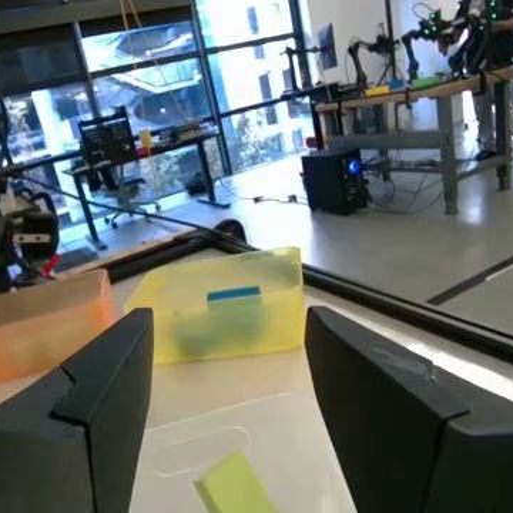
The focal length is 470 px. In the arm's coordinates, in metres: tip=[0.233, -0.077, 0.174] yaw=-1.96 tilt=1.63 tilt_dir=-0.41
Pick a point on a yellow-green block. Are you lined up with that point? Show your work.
Yellow-green block: at (232, 492)
Going straight down, the gripper lands: below the picture
Gap right in the picture ≈ -0.023 m
Gap up in the picture ≈ 0.112 m
Picture right, in the arm's axes = (cos(yaw), sin(yaw)) = (cos(-1.96), sin(-1.96)) = (-0.379, -0.925)
Picture up, in the arm's axes = (-sin(yaw), cos(yaw)) = (0.925, -0.379)
Move = gap right * picture right + gap up * picture up = -0.023 * (-0.379, -0.925) + 0.112 * (0.925, -0.379) = (0.112, -0.021) m
Goal = tip + move = (0.233, -0.077) + (0.112, -0.021) = (0.345, -0.098) m
Length of the move = sqrt(0.112^2 + (-0.021)^2) = 0.114 m
Lined up (within 0.02 m)? 0.114 >= 0.02, so no
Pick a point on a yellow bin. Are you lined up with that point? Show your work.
Yellow bin: at (225, 301)
Going straight down, the gripper lands: below the picture
Gap right in the picture ≈ -0.009 m
Gap up in the picture ≈ 0.315 m
Picture right, in the arm's axes = (cos(yaw), sin(yaw)) = (cos(-1.96), sin(-1.96)) = (-0.379, -0.925)
Picture up, in the arm's axes = (-sin(yaw), cos(yaw)) = (0.925, -0.379)
Move = gap right * picture right + gap up * picture up = -0.009 * (-0.379, -0.925) + 0.315 * (0.925, -0.379) = (0.295, -0.111) m
Goal = tip + move = (0.233, -0.077) + (0.295, -0.111) = (0.528, -0.188) m
Length of the move = sqrt(0.295^2 + (-0.111)^2) = 0.315 m
Lined up (within 0.02 m)? 0.315 >= 0.02, so no
